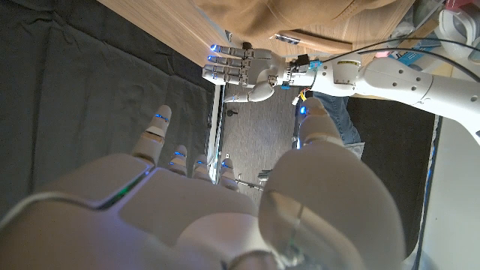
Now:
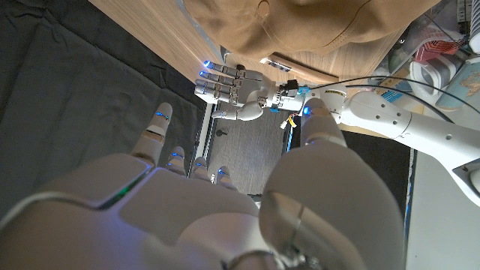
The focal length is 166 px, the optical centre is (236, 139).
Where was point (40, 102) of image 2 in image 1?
[65, 103]
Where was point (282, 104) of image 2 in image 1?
[293, 81]
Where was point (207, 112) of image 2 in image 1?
[216, 94]
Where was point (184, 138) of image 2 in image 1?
[197, 122]
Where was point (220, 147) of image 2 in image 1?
[232, 126]
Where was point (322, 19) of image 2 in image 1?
out of view
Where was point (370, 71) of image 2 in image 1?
[389, 32]
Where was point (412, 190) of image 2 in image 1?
[436, 154]
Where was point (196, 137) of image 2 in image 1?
[208, 120]
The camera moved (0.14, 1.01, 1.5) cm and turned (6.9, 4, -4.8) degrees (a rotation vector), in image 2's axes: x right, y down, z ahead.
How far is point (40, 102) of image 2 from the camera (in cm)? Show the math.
Same point in image 1: (65, 103)
Lens distortion: small
With the camera's turn undone = (65, 103) rotated by (-6.9, -4, 4.8) degrees = (47, 106)
Disparity in x = 47 - 40 = 7 px, too small to triangulate
Depth ≈ 47.5 cm
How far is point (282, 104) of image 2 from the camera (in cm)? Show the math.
Same point in image 1: (293, 81)
Lens distortion: small
With the camera's turn undone = (293, 81) rotated by (-6.9, -4, 4.8) degrees = (282, 108)
Disparity in y = 108 - 104 = 4 px, too small to triangulate
Depth ≈ 44.1 cm
